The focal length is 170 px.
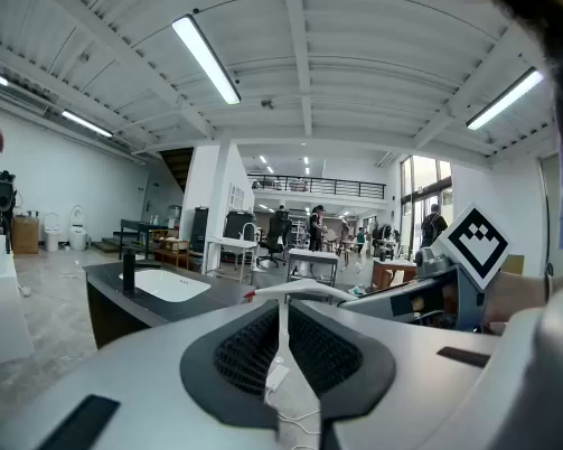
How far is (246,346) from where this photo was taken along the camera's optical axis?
75 mm

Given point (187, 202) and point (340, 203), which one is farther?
point (340, 203)

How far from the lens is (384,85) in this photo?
147.3 centimetres

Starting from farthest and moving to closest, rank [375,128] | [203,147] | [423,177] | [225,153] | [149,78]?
[423,177]
[203,147]
[225,153]
[375,128]
[149,78]

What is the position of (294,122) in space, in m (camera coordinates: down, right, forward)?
(-1.751, 0.231, 2.608)

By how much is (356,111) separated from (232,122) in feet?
7.064

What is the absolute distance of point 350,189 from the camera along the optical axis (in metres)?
4.970

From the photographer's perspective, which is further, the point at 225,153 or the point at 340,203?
the point at 340,203

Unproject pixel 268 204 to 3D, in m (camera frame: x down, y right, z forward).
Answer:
(-0.674, -0.438, 5.477)

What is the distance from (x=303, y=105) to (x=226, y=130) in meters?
1.718

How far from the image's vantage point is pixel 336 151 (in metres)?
4.381

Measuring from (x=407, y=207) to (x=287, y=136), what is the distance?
501.5 centimetres

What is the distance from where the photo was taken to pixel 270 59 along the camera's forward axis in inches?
55.67

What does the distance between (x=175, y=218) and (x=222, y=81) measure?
12.128 feet

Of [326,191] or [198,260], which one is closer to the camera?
[198,260]

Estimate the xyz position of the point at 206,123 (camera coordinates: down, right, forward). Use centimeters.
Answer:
(-191.8, -143.2, 275.9)

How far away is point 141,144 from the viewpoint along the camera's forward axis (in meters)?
3.451

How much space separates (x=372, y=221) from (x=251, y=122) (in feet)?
14.630

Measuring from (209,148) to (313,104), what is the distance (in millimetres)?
2605

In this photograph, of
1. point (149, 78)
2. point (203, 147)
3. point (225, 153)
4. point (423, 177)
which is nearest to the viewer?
point (149, 78)

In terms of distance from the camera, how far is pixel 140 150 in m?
3.470

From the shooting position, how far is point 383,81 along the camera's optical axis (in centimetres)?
141.4

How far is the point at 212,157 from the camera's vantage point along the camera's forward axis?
12.007 feet
